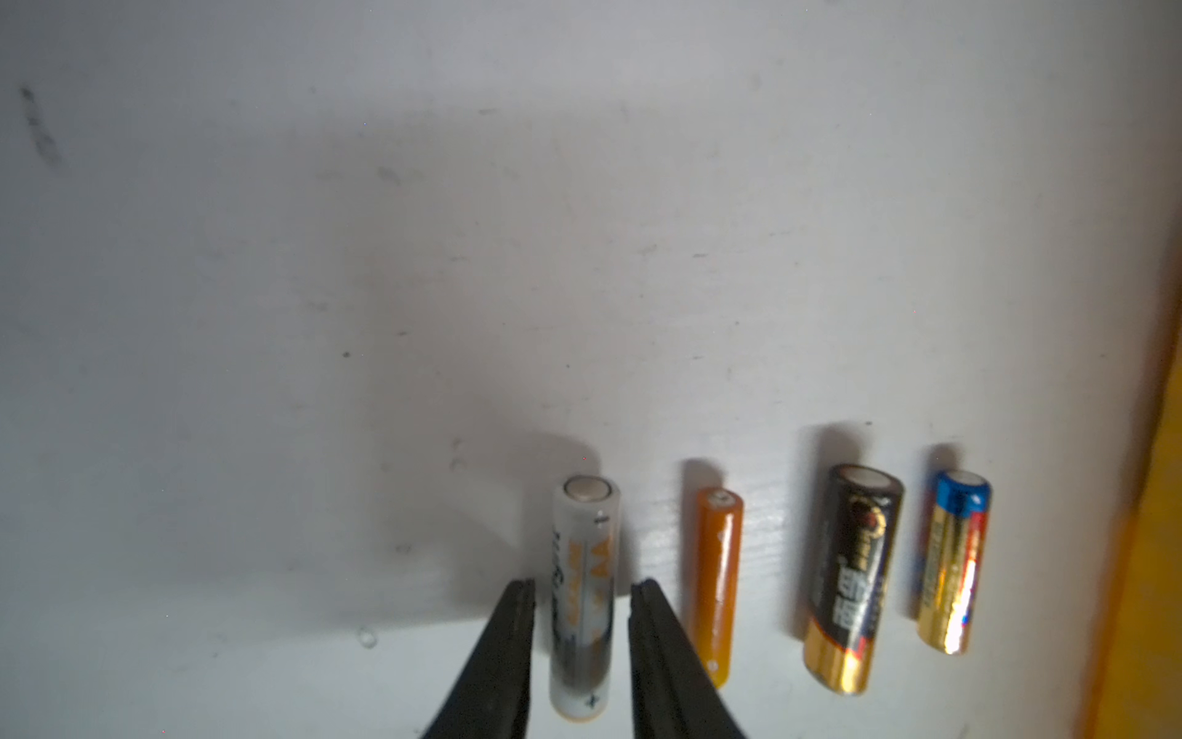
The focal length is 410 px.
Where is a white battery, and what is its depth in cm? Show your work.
Location: (583, 545)
Opposite edges: (551, 598), (614, 599)
Size in pixels = √((614 - 551)² + (599 - 598)²) = 63 px
Actual size ≈ 1.3 cm
Distance from the camera = focal length · actual size / size in pixels = 410 · 1.3 / 63 = 8.5 cm
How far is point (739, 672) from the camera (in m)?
0.109
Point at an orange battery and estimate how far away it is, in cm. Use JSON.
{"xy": [719, 575], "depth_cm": 9.2}
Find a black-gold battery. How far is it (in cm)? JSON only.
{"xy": [851, 575], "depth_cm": 9.2}
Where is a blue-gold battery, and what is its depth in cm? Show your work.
Location: (952, 563)
Opposite edges: (939, 651), (966, 471)
Size in pixels = √((966 - 939)² + (651 - 471)²) = 182 px
Actual size ≈ 4.4 cm
Distance from the camera = focal length · actual size / size in pixels = 410 · 4.4 / 182 = 9.9 cm
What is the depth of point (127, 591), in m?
0.087
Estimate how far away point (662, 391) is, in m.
0.091
